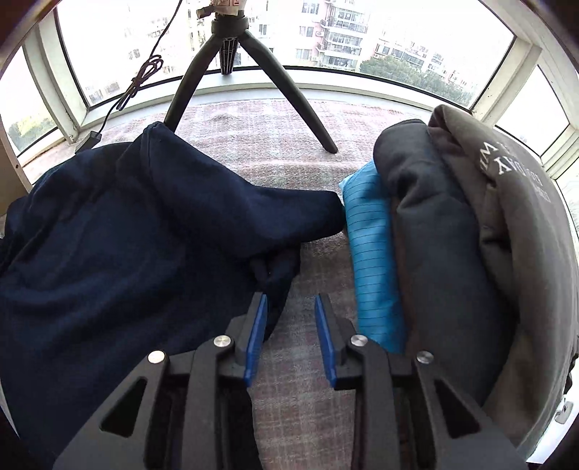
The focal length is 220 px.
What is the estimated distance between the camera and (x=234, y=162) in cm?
27.2

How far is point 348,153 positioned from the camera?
0.965 feet

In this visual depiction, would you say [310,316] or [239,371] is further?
[310,316]

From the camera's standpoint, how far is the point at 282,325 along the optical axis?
19.8 centimetres

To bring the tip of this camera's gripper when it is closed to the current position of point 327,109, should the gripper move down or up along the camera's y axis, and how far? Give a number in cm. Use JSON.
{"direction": "up", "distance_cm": 26.0}

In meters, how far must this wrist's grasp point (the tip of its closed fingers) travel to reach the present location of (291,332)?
0.084

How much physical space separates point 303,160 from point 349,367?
0.263 meters

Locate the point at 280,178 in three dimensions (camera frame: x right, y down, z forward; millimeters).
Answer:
(-12, -76, 267)

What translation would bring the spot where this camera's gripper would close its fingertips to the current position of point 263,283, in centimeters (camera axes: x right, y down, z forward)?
(-2.1, -0.4, 3.7)

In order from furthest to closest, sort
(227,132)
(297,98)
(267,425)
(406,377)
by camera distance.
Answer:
(227,132), (297,98), (267,425), (406,377)

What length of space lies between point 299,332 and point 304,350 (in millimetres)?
18

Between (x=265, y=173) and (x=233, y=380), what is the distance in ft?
0.801

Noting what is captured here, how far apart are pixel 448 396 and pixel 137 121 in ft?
1.604

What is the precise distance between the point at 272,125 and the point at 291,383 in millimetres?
333

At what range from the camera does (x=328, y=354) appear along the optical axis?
3.07 inches

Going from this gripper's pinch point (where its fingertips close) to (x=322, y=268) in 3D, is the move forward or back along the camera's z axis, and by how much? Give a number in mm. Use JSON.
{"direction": "forward", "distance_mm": 93}

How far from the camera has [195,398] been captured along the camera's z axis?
0.162 ft

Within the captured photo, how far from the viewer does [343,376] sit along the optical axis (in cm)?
6.5

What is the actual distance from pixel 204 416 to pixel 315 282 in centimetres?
18.0

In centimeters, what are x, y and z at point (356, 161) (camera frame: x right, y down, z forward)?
(9.4, -11.2, 29.0)

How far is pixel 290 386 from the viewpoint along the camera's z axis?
0.177 meters

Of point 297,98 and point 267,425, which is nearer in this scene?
point 267,425

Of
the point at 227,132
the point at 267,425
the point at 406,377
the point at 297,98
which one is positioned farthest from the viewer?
the point at 227,132

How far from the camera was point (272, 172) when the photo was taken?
271mm

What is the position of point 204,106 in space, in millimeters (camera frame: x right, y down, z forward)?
(-146, -228, 311)

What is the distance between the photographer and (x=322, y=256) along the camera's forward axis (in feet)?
0.743

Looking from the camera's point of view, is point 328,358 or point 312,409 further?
point 312,409
